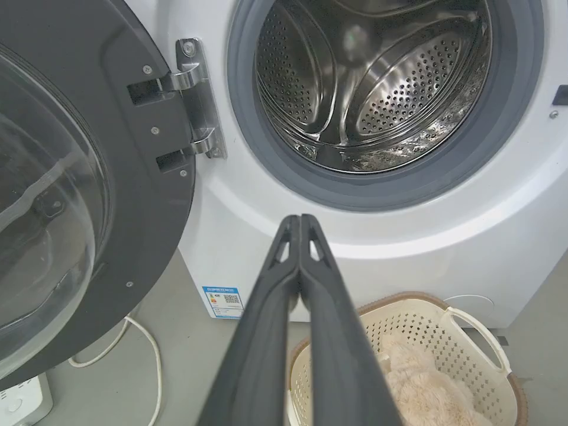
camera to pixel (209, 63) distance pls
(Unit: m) 0.319
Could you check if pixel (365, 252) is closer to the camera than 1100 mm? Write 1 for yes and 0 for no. 1
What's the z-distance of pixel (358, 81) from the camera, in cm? 64.2
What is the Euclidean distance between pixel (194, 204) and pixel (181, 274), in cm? 40.8
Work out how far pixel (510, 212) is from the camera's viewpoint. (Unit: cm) 35.9
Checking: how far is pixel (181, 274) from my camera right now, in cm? 77.0
